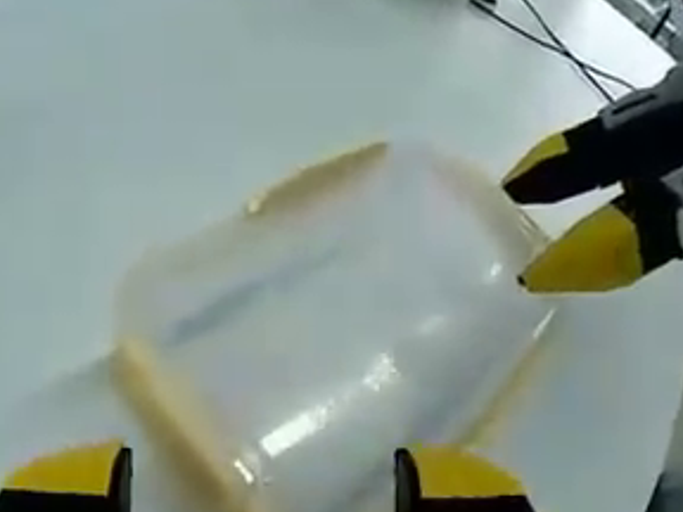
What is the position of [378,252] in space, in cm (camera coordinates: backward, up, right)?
(-28.5, 0.2, 2.1)

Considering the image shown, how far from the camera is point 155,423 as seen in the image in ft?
0.598

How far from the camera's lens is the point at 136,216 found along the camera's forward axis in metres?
0.236

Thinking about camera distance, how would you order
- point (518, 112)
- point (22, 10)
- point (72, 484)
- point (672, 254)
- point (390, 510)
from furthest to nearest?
1. point (518, 112)
2. point (22, 10)
3. point (390, 510)
4. point (672, 254)
5. point (72, 484)

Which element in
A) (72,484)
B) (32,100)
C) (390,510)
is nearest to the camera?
(72,484)

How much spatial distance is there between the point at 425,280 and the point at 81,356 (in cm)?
18.6

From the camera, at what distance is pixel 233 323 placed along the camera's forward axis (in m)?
0.222

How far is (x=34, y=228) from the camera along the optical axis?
8.17 inches

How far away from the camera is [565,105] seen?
0.553m

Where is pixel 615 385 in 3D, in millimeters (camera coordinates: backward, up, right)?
(-298, -89, 188)

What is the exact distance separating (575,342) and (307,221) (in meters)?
0.193

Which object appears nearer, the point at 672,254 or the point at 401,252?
the point at 672,254

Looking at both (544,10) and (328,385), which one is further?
(544,10)

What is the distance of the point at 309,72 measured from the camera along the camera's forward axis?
373 millimetres

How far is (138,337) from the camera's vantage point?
0.199 meters

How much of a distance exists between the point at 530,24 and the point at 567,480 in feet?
2.360

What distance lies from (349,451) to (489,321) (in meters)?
0.123

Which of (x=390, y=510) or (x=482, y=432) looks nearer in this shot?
(x=390, y=510)

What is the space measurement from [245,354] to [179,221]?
7.8 centimetres

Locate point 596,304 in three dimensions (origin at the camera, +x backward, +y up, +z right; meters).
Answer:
(-0.339, -0.038, 0.191)

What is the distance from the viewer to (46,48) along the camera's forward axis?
284 mm

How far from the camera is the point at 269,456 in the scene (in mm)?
192

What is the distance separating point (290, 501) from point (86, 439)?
0.274 ft
